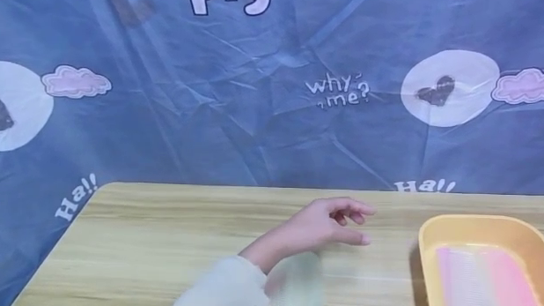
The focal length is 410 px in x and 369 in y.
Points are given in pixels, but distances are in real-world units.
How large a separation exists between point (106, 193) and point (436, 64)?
0.593 metres

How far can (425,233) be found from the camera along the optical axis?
522 mm

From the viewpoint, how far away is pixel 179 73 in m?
0.572

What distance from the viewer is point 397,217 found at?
622 millimetres

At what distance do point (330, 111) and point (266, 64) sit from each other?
0.117 meters

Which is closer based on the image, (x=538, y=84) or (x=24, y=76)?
(x=538, y=84)

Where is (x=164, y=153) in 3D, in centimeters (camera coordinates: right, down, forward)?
(-17.5, 0.1, 69.5)

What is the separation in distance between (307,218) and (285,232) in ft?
0.107

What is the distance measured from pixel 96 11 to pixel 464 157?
0.546 meters

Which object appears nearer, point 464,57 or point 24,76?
point 464,57

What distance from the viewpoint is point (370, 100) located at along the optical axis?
560mm

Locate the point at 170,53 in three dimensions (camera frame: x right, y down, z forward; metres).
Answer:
(-0.130, -0.144, 0.551)

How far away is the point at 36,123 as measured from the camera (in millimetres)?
614

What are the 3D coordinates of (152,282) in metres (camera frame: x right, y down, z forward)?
(-0.169, 0.204, 0.594)

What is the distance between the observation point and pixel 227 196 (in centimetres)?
73.3

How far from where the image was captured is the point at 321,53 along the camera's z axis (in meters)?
0.523

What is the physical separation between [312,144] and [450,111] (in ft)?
0.694

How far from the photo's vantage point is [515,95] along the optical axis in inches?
20.43

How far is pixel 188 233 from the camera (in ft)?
2.195

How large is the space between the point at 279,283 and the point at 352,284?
100mm

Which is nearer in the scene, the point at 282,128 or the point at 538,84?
the point at 538,84
